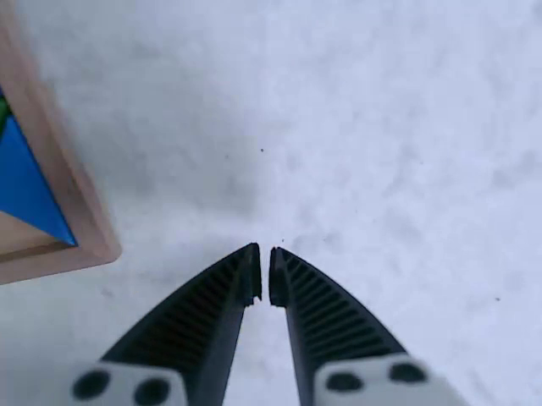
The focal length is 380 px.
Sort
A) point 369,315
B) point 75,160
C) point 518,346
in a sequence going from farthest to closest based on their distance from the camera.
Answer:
point 518,346, point 75,160, point 369,315

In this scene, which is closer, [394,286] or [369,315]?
[369,315]

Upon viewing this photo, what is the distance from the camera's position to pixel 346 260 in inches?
5.61

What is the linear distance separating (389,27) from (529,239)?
0.090m

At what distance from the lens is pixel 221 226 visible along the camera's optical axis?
138 millimetres

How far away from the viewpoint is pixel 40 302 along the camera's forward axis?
15.5 centimetres

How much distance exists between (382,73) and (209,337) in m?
0.088

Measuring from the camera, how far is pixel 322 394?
0.070m

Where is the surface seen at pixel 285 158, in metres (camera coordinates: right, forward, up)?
(0.002, 0.126, 0.015)

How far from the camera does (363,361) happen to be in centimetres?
7.8

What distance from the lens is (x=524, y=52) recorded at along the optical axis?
11.1 centimetres

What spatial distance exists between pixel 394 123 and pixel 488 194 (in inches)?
1.65

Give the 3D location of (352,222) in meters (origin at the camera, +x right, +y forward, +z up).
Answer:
(0.026, 0.136, -0.007)

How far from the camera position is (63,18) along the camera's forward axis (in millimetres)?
110

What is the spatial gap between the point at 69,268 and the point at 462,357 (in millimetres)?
159

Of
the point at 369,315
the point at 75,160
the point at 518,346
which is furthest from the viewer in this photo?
the point at 518,346

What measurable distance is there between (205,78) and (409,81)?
0.202 ft

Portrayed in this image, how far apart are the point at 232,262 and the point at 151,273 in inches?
1.90

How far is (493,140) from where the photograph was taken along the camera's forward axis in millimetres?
122

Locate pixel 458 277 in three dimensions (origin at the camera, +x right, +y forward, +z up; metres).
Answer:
(0.067, 0.144, -0.028)

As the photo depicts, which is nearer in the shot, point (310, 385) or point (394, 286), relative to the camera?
point (310, 385)

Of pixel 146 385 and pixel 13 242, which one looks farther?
pixel 13 242

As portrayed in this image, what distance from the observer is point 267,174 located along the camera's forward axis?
0.423ft
